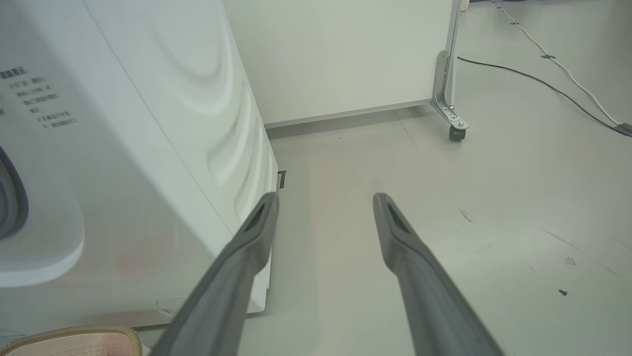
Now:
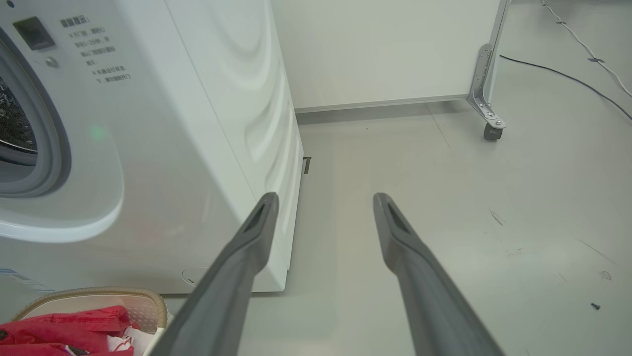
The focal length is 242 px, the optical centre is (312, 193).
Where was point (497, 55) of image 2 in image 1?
[455, 59]
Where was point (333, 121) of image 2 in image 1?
[306, 132]
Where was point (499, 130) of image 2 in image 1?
[463, 131]
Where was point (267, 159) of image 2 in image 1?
[236, 180]
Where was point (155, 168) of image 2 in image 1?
[113, 206]
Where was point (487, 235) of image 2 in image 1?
[458, 234]
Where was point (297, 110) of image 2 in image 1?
[267, 125]
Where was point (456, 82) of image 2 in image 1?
[419, 87]
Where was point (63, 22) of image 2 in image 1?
[2, 74]
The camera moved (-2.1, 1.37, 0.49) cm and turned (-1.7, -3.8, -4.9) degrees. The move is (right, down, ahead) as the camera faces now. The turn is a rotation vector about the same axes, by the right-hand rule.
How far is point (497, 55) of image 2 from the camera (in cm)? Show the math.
Same point in image 1: (455, 59)
Lens distortion: too large to triangulate
Estimated depth: about 67.0 cm
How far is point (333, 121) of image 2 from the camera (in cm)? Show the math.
Same point in image 1: (306, 132)
Lens distortion: small
Corrected for the turn = (306, 132) rotated by (1.7, 3.8, 4.9) degrees = (328, 125)
Disparity in x = 328 - 333 = -5 px, too small to triangulate
Estimated depth: about 90.8 cm
